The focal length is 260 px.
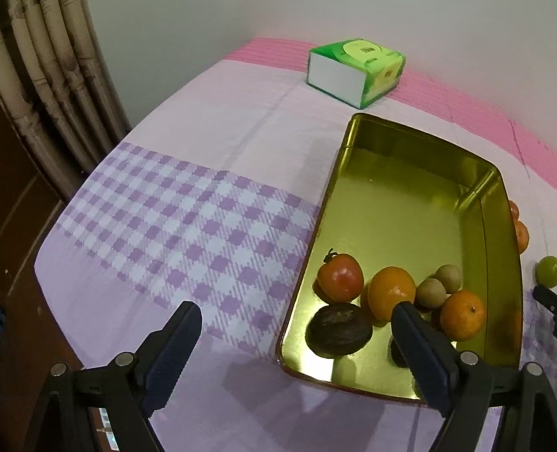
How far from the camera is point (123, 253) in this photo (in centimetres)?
20.9

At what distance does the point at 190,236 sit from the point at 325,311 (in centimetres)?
12.7

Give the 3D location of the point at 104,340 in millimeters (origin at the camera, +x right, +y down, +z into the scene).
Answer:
(-147, 93, 168)

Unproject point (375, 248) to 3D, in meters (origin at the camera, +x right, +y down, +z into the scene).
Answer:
(0.080, 0.019, 0.207)

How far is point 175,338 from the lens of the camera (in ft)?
0.273

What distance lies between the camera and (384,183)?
24.4 centimetres

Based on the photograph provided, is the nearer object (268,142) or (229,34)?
(268,142)

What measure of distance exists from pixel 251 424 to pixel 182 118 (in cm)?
33.6

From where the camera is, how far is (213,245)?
8.36 inches

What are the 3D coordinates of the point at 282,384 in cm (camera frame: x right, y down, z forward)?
(0.2, 10.8, 15.6)

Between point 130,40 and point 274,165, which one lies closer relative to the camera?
point 274,165

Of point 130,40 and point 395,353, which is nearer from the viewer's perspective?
point 395,353

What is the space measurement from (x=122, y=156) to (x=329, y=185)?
25.2 centimetres

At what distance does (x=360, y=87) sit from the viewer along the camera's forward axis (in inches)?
11.50

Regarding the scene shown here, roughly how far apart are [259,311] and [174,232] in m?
0.102

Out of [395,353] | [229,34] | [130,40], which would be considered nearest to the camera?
[395,353]

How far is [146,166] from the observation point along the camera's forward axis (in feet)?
0.861

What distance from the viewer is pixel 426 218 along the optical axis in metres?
0.223

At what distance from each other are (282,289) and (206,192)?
116 mm

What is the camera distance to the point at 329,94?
1.094 feet

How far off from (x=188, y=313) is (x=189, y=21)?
27.64 inches

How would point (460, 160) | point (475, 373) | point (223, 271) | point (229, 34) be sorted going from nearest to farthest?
point (475, 373), point (223, 271), point (460, 160), point (229, 34)

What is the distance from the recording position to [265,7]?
41.0 centimetres
